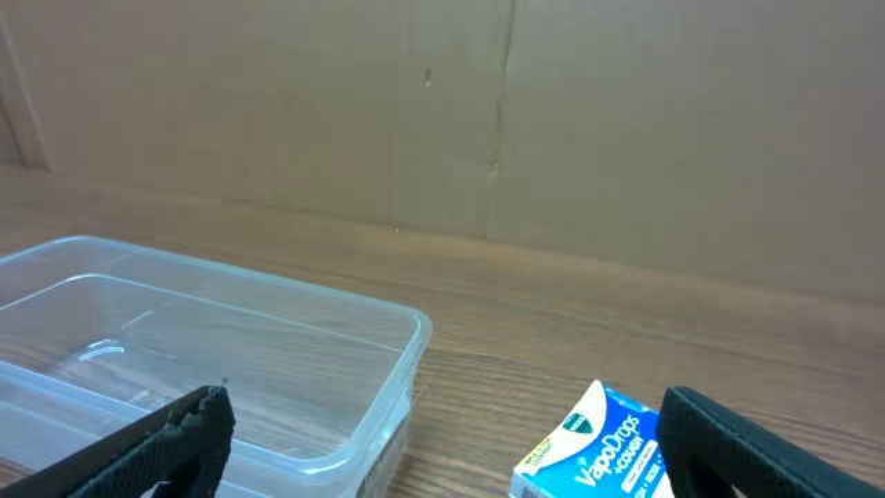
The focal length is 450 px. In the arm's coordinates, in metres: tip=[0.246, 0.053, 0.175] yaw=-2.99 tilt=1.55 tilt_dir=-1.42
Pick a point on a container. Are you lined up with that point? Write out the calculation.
Container: pixel (136, 324)
Where the gripper would land, going straight down: below the picture
Offset right in the picture: about -0.251 m
Offset up in the picture: about 0.243 m
Picture right, in the arm's axes = (cos(yaw), sin(yaw)) = (cos(-2.99), sin(-2.99)) = (-0.989, -0.151)
Picture up, in the arm's axes = (-sin(yaw), cos(yaw)) = (0.151, -0.989)
Move = offset right * picture right + offset up * picture up = -0.251 * (-0.989, -0.151) + 0.243 * (0.151, -0.989) = (0.285, -0.202) m
Target = tip + move = (0.246, 0.053) + (0.285, -0.202) = (0.531, -0.149) m
Distance to move = sqrt(0.285^2 + (-0.202)^2) = 0.349 m
Lined up (within 0.02 m)? 0.349 >= 0.02, so no
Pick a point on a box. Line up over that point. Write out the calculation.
Box: pixel (598, 458)
Where the gripper would land, going straight down: below the picture
Offset right in the picture: about 0.107 m
Offset up in the picture: about 0.122 m
Picture right, in the arm's axes = (cos(yaw), sin(yaw)) = (cos(-2.99), sin(-2.99)) = (-0.989, -0.151)
Picture up, in the arm's axes = (-sin(yaw), cos(yaw)) = (0.151, -0.989)
Move = offset right * picture right + offset up * picture up = 0.107 * (-0.989, -0.151) + 0.122 * (0.151, -0.989) = (-0.087, -0.137) m
Target = tip + move = (0.246, 0.053) + (-0.087, -0.137) = (0.159, -0.084) m
Distance to move = sqrt((-0.087)^2 + (-0.137)^2) = 0.162 m
Lined up before the move (within 0.02 m)? 0.162 >= 0.02, so no
